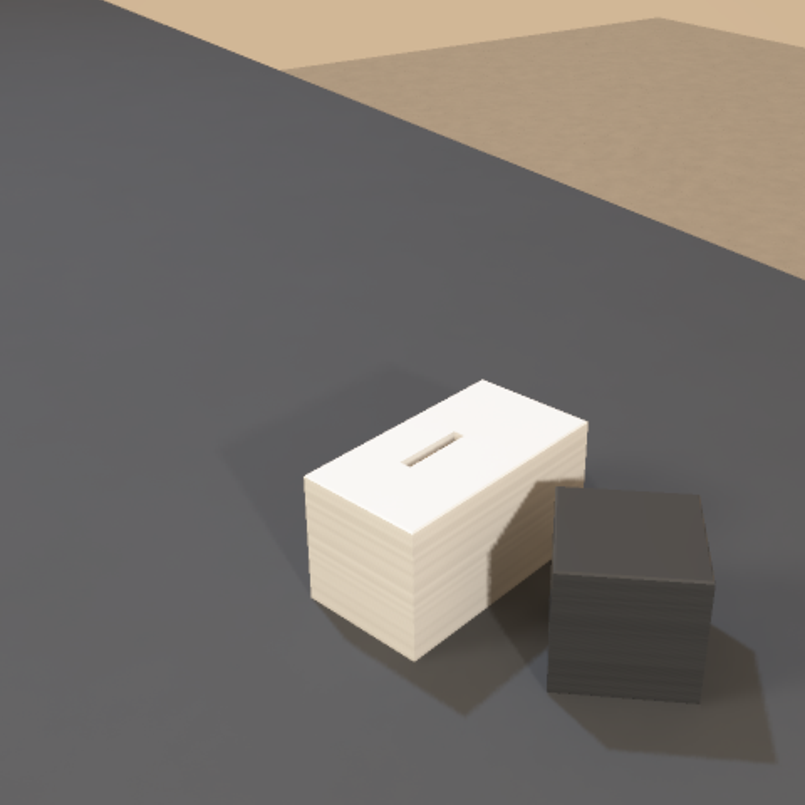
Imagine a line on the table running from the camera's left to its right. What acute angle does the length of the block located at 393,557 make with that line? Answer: About 47 degrees.
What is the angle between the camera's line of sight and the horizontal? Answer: About 29 degrees.
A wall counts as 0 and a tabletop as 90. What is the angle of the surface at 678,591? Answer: About 1 degree.
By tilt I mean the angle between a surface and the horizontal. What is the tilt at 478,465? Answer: About 0 degrees.
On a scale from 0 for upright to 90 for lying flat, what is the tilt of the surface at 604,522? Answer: About 90 degrees.
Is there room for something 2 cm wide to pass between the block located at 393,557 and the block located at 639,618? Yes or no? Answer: No.
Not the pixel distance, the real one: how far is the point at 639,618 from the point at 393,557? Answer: About 7 cm.
